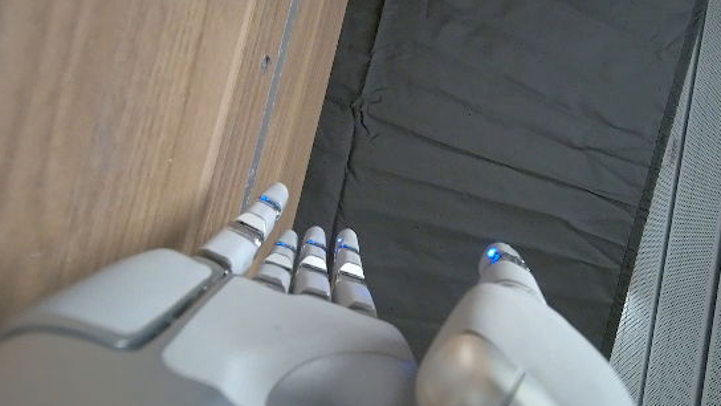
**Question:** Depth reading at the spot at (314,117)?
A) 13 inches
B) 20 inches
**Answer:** B)

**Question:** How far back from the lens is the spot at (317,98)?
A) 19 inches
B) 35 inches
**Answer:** A)

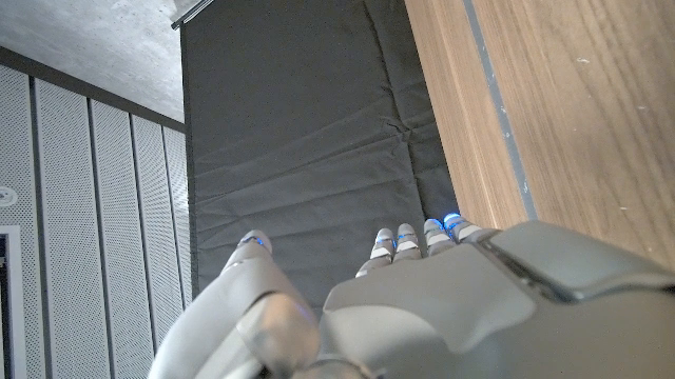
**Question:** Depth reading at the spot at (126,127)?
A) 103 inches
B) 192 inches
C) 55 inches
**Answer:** C)

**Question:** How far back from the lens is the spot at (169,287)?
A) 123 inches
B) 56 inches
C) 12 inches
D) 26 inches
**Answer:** B)

